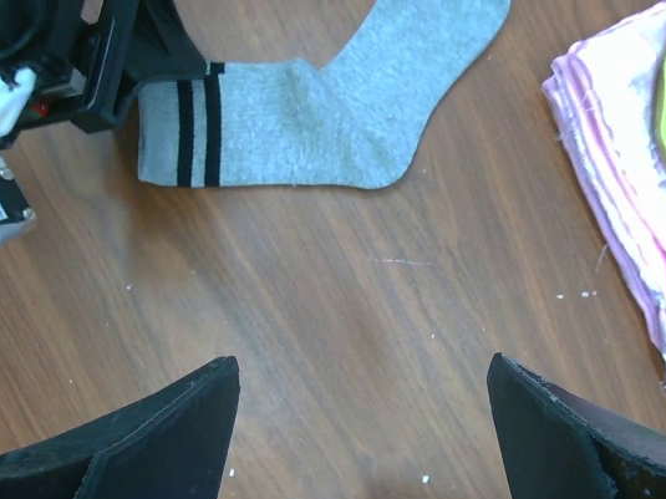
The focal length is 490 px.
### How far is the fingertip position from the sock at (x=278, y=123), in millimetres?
around 249 millimetres

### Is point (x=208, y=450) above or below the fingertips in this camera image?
below

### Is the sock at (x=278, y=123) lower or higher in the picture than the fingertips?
higher

